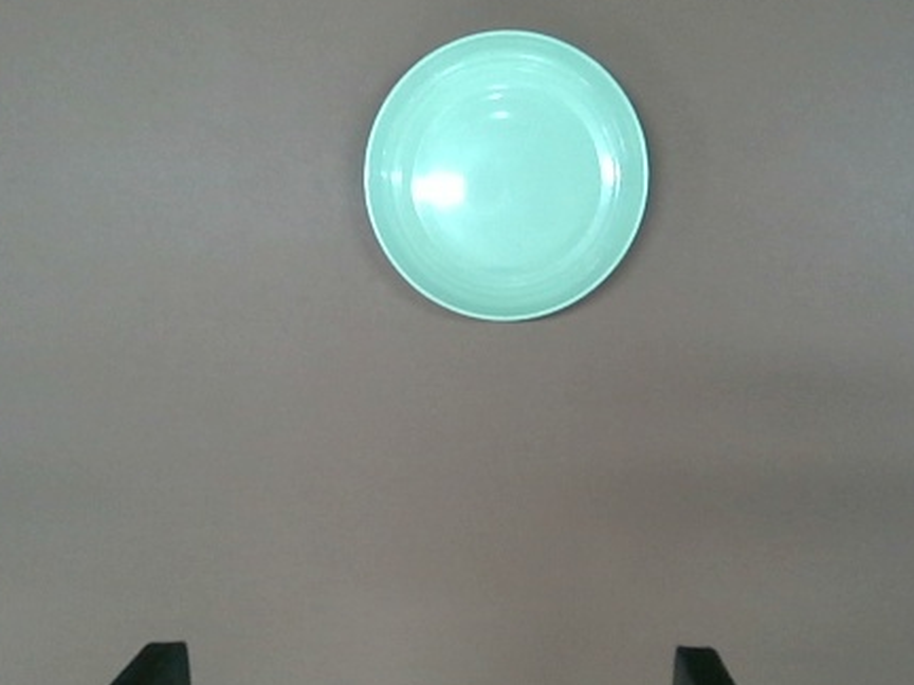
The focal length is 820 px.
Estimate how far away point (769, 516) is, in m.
0.63
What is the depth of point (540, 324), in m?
0.62
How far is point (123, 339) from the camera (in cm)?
63.6
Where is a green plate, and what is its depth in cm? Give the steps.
Location: (508, 176)
Opposite edges: (505, 30), (505, 320)
Size in pixels = 320 − 30 = 290 px
Actual size ≈ 20.1 cm
Depth = focal length × actual size / size in pixels = 820 × 20.1 / 290 = 56.8 cm
